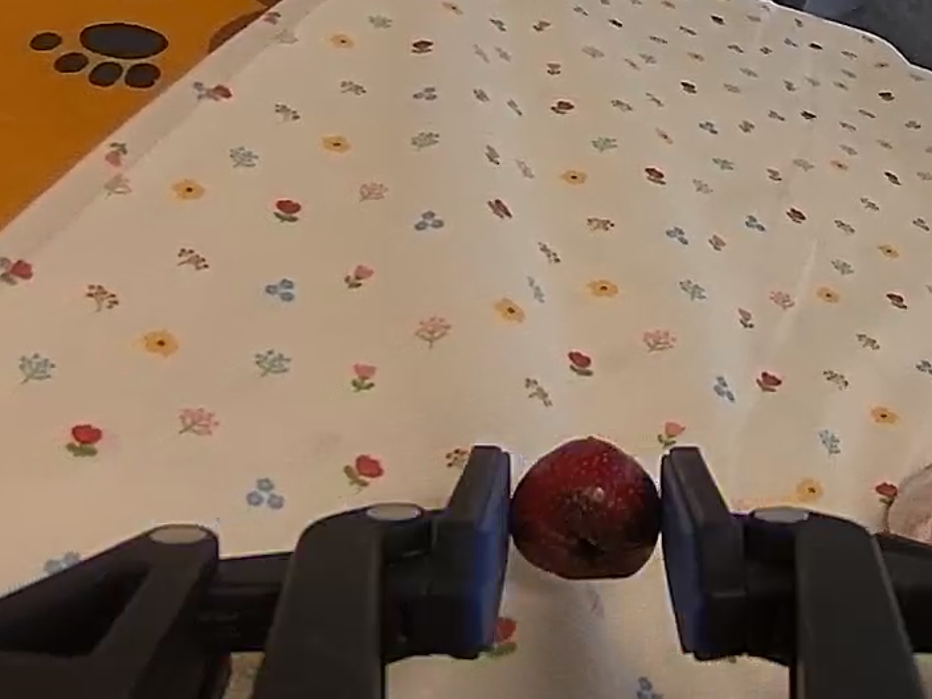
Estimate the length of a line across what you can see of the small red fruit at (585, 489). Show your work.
True size ≈ 2.0 cm
Opposite edges: (585, 438), (585, 579)
Size in the image = 579 - 438 = 141 px
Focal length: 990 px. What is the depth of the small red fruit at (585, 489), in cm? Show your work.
Depth = focal length * true size / size in the image = 990 * 2.0 / 141 = 14.0 cm
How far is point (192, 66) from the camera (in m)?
0.27
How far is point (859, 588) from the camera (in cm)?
8.5
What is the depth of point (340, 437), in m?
0.20
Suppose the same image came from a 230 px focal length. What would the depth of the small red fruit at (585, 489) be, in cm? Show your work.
Depth = focal length * true size / size in the image = 230 * 2.0 / 141 = 3.3 cm
